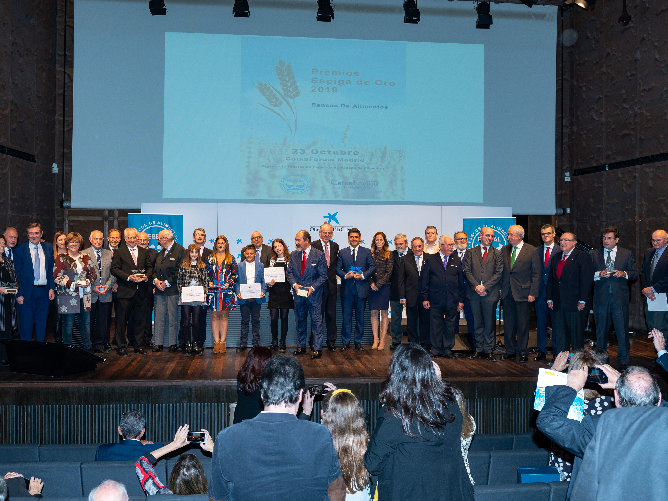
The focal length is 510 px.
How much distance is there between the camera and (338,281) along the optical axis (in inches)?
294

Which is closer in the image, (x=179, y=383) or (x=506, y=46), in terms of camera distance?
(x=179, y=383)

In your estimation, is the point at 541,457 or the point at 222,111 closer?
the point at 541,457

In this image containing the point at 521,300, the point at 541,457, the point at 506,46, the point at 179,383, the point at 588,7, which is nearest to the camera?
the point at 541,457

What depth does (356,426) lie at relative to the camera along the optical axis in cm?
210

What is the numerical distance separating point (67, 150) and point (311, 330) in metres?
5.44

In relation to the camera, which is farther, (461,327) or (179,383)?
(461,327)

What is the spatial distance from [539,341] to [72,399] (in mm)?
4644

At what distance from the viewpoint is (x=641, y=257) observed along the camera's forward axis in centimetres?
758

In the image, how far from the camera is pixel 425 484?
177 centimetres

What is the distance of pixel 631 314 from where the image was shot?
25.6 ft

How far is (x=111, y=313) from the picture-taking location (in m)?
6.12

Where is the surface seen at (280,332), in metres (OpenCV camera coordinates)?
(-0.67, 1.02, 6.29)

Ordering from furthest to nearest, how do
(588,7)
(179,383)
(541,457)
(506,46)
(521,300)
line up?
(506,46), (588,7), (521,300), (179,383), (541,457)

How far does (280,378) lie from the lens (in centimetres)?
169

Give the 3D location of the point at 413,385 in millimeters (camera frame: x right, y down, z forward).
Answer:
(286, 486, 1841)

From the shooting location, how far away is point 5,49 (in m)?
6.87

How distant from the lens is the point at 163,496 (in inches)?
78.7

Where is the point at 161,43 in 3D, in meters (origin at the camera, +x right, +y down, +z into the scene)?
(-2.52, -3.02, 7.34)

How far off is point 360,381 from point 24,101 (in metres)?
6.52

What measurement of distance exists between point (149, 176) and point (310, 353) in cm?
369

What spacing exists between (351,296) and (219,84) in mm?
3772

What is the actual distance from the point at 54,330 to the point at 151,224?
1.94 metres
